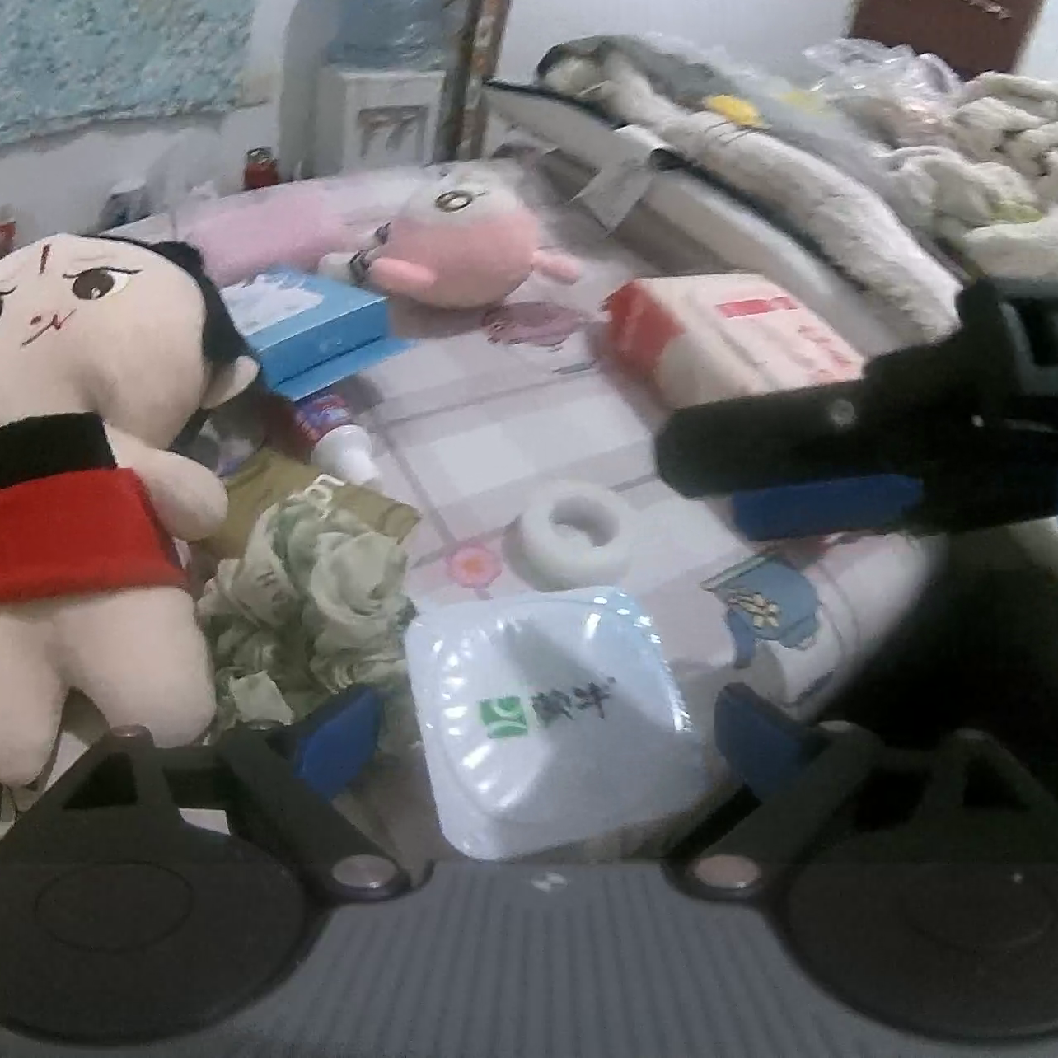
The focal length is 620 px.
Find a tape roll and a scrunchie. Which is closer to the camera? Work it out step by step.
Tape roll: pixel (575, 536), depth ≈ 25.8 cm
Scrunchie: pixel (303, 597), depth ≈ 16.0 cm
Compare the depths: 16.0 < 25.8
Closer: scrunchie
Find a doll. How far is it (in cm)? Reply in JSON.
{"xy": [48, 482], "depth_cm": 13.9}
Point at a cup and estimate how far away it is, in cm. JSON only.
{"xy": [550, 721], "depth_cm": 12.9}
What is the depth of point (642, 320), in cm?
32.2
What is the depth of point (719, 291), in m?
0.321
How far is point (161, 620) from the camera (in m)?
0.159
